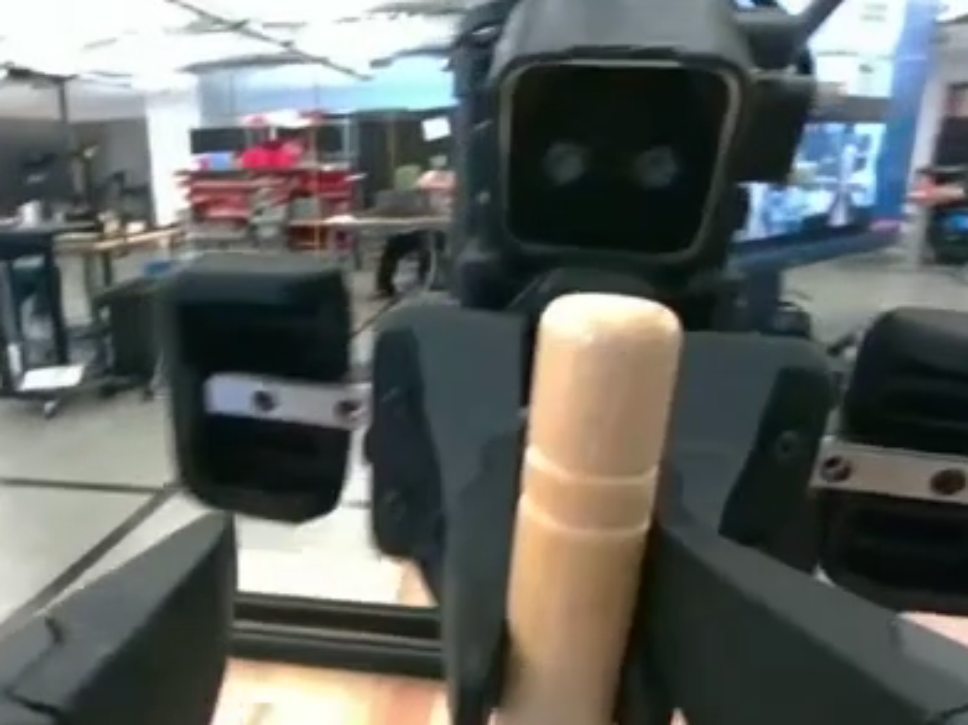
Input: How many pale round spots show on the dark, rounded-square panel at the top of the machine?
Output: Two.
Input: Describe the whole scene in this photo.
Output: A light wooden-looking rod stands upright in the foreground between dark gripper jaws, with a black robotic machine right behind it. The background is a blurry, bright indoor workspace with desks, red items on shelving and a pale floor crossed by dark lines.
Input: Does the spot at (590,550) lie closer than 1 cm to the tips of the claw?
Output: Nope
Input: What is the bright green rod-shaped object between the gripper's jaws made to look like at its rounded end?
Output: It isn't green; it's light tan, with a plain rounded tip.
